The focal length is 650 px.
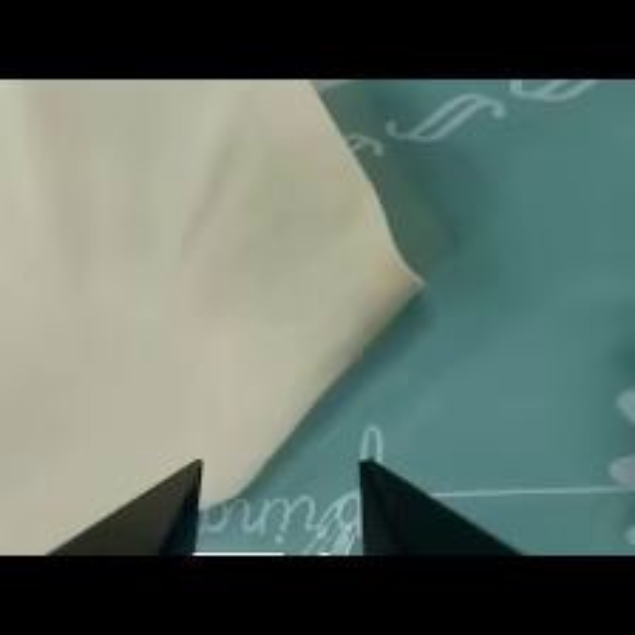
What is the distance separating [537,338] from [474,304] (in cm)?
2.1

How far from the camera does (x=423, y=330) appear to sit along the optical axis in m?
0.209

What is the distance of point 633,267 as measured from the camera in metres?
0.175

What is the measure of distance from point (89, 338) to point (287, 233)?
0.111 metres

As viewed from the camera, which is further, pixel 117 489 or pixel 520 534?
pixel 117 489

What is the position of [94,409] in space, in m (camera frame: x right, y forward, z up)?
(-0.082, 0.295, -0.026)

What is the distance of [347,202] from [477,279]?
0.154 ft

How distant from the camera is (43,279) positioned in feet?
0.924

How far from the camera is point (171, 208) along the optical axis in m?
0.239

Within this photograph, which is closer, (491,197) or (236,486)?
(491,197)

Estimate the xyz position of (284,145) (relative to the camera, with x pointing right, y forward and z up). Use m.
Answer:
(0.003, 0.210, 0.067)

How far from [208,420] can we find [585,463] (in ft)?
0.456

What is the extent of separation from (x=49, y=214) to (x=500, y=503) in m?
0.206

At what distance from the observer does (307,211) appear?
214 mm

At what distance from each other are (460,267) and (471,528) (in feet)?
0.275

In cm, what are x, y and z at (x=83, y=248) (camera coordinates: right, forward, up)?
(-7.8, 26.5, 4.3)

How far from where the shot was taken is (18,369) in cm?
30.9

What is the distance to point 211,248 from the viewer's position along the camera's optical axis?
0.236m

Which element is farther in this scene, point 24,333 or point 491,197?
point 24,333

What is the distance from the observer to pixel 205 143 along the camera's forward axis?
223 millimetres

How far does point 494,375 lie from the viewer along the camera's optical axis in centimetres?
20.3
